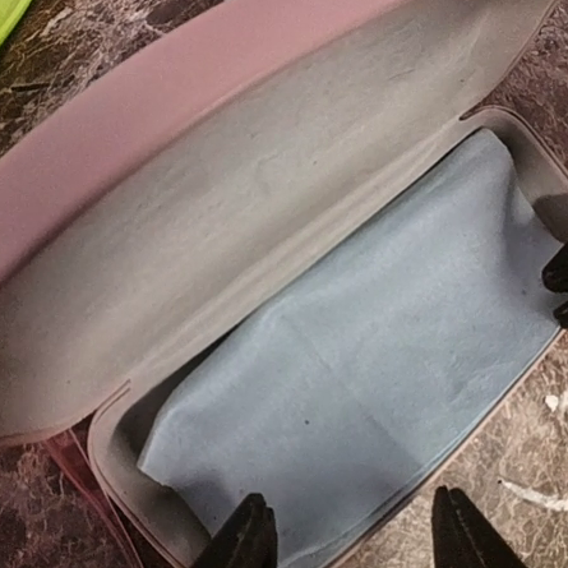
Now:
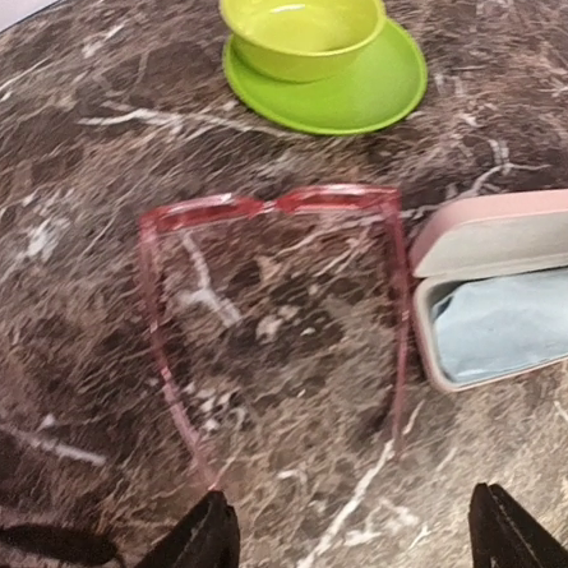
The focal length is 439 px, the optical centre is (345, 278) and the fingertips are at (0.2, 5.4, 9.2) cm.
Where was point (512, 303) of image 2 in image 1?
[327, 339]
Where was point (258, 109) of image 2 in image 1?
out of view
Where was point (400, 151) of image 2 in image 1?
[26, 103]
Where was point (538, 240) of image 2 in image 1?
[317, 166]
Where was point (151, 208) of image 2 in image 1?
out of view
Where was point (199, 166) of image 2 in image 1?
out of view
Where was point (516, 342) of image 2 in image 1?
[379, 417]
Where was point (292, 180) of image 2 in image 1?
out of view
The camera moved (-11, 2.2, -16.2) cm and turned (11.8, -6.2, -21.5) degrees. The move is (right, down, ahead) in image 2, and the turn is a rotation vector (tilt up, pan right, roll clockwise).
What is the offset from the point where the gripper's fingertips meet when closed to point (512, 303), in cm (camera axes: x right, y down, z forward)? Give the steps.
Match in image 1: (327, 339)
Lens distortion: small
With the camera's turn undone = (327, 339) rotated by (-11.8, 6.2, 21.5) degrees = (334, 430)
Parallax in x = 334 - 512 = -178 px
Pixels from centre = 334 - 345 = -11 px
Depth = (focal length * move right - pixels from centre * move ahead) / parallax = (439 * (-11) - (-11) * (-16.2)) / (-178) = (-4829 - 178.2) / (-178) = -5007.2 / (-178) = 28.1 cm
Right of the camera ~ 11.3 cm
Down from the camera ~ 1.7 cm
From the fingertips = (right, down, depth) - fingertips = (11.3, 1.7, 28.1) - (0.2, 5.4, 9.2) = (11.1, -3.7, 18.9) cm
Would the fingertips close on that exact spot? no
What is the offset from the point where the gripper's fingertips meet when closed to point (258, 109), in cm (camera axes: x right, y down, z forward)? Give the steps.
Match in image 1: out of view, so can't triangulate
Depth ~ 27.0 cm
Right of the camera ~ -5.7 cm
Down from the camera ~ -11.1 cm
From the fingertips = (right, down, depth) - fingertips = (-5.7, -11.1, 27.0) - (0.2, 5.4, 9.2) = (-5.9, -16.5, 17.8) cm
Would the fingertips close on that exact spot? no
